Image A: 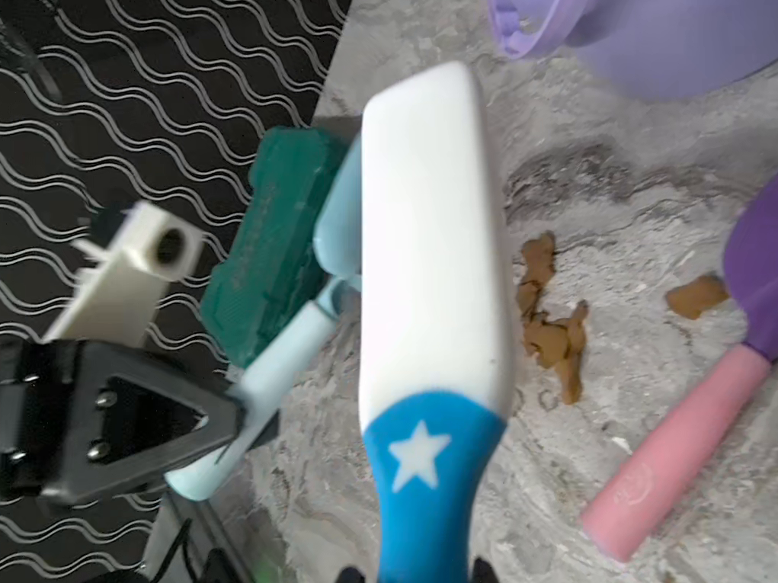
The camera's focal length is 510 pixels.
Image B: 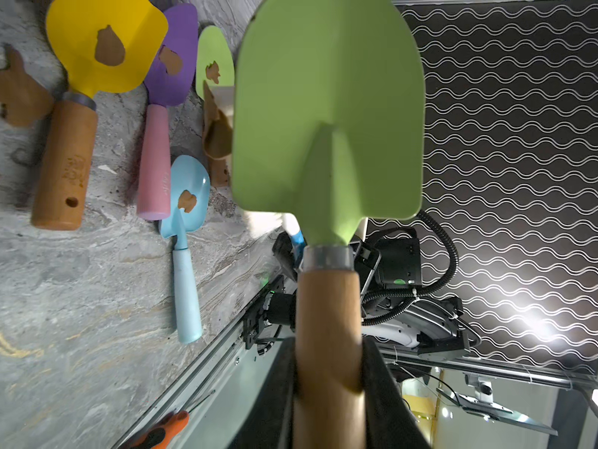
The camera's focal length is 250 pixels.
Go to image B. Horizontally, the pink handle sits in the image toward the left.
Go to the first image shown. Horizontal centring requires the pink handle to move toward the left.
